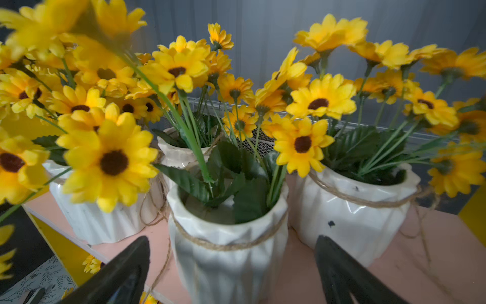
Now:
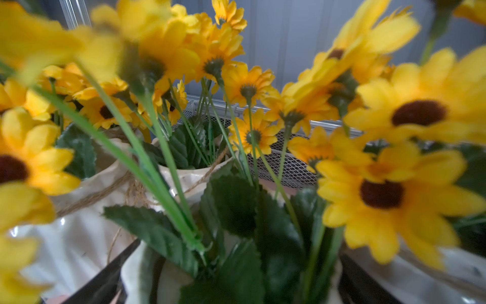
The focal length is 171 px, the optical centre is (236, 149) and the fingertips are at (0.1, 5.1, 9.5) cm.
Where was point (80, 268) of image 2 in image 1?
[118, 219]
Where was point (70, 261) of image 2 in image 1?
[112, 213]
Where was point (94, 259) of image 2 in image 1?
[128, 213]
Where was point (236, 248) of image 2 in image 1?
[231, 183]
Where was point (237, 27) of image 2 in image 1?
[226, 46]
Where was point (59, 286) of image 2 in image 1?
[102, 237]
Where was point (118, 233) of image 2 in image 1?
[144, 198]
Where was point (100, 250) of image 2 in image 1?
[131, 211]
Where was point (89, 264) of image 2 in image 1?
[124, 217]
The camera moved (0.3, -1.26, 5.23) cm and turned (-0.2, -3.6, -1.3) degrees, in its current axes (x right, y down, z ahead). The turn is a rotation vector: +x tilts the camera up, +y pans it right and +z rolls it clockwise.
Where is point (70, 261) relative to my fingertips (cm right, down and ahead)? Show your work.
Same point in image 1: (112, 213)
Lens distortion: small
With the camera's turn undone = (112, 213) rotated by (0.2, 3.6, 1.3) degrees = (127, 207)
Disparity in x = 127 - 70 = 57 px
Pixels from centre = 127 - 236 = -109 px
Depth = (focal length · move right - pixels from centre · move ahead) / disparity = (171 · 0.3 - (-109) · 5.23) / 57 = (51.3 - (-570.07)) / 57 = 621.37 / 57 = 10.9 cm
Right of the camera ≈ -10.6 cm
Down from the camera ≈ 6.7 cm
From the fingertips = (right, down, depth) - fingertips = (-10.6, 6.7, 10.9) - (0.1, 5.1, 9.5) = (-10.7, 1.6, 1.4) cm
Is that point where the fingertips would close? no
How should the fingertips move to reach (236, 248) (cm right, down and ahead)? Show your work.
Same point in image 1: (231, 183)
Lens distortion: small
With the camera's turn undone = (231, 183) rotated by (0.2, 3.6, 1.3) degrees = (241, 182)
Disparity in y = 182 - 248 = -66 px
Pixels from centre = 182 - 149 = 33 px
Depth = (focal length · move down - pixels from centre · move ahead) / disparity = (171 · (-1.26) - 33 · 5.23) / (-66) = (-215.46 - 172.59) / (-66) = -388.05 / (-66) = 5.9 cm
Right of the camera ≈ 0.0 cm
Down from the camera ≈ 3.2 cm
From the fingertips = (right, down, depth) - fingertips = (0.0, 3.2, 5.9) - (0.1, 5.1, 9.5) = (-0.1, -1.9, -3.6) cm
Is that point where the fingertips would close? no
